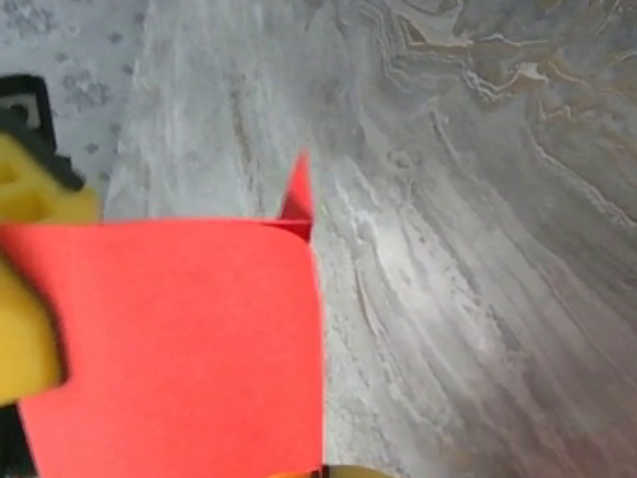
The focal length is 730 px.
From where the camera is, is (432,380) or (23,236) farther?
(432,380)

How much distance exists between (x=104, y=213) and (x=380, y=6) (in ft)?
1.640

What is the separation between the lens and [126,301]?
0.106 meters

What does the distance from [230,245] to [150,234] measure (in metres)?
0.013

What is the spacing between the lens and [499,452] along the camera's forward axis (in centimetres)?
15.8

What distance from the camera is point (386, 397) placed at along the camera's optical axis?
0.202 meters

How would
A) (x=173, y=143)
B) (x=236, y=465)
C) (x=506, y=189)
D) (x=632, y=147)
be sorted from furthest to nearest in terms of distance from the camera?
(x=173, y=143), (x=506, y=189), (x=632, y=147), (x=236, y=465)

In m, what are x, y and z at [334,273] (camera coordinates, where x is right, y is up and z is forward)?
(0.005, -0.011, 0.241)

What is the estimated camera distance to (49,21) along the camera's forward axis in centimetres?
68.4

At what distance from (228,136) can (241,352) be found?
280mm

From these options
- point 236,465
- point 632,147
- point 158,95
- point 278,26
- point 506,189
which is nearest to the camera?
point 236,465

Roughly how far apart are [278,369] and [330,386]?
5.46 inches

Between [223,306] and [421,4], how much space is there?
0.148 metres

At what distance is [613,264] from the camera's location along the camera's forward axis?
5.38 inches

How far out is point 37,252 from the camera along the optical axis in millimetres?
116

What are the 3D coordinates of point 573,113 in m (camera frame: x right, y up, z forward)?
(0.053, 0.026, 0.152)

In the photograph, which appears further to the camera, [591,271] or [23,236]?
[591,271]

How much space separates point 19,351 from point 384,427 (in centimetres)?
11.1

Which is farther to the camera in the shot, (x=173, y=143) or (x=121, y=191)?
(x=121, y=191)

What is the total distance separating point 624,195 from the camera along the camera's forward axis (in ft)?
0.448

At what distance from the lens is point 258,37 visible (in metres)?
0.347

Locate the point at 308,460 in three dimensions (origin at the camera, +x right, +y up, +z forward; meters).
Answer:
(-0.001, -0.030, 0.098)

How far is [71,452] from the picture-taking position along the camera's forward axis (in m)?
0.129
